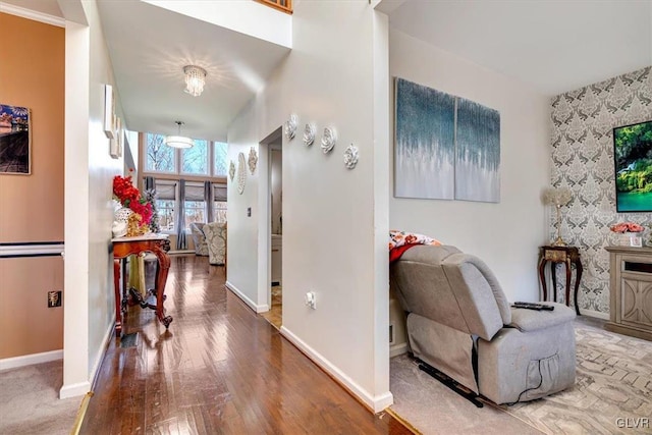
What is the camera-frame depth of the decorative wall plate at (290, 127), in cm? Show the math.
Edges: (293, 113), (288, 140)
True span across the view ≈ 24.6 cm
Span in the image = sqrt((293 - 288)^2 + (140 - 113)^2) = 27 px
Focal length ≈ 300 px
Depth = focal length * true span / span in the image = 300 * 24.6 / 27 = 273.3 cm
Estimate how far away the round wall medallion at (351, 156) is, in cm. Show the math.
Edges: (350, 143), (352, 169)
True span across the view ≈ 16.2 cm
Span in the image = sqrt((352 - 350)^2 + (169 - 143)^2) = 26 px
Depth = focal length * true span / span in the image = 300 * 16.2 / 26 = 186.9 cm
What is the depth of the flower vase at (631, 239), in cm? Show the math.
Edges: (618, 239), (642, 240)
True span across the view ≈ 24.1 cm
Span in the image = sqrt((642 - 618)^2 + (240 - 239)^2) = 24 px
Depth = focal length * true span / span in the image = 300 * 24.1 / 24 = 301.2 cm
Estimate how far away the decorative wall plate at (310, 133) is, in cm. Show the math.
Edges: (311, 122), (308, 146)
True span across the view ≈ 19.6 cm
Span in the image = sqrt((311 - 308)^2 + (146 - 122)^2) = 24 px
Depth = focal length * true span / span in the image = 300 * 19.6 / 24 = 245.0 cm
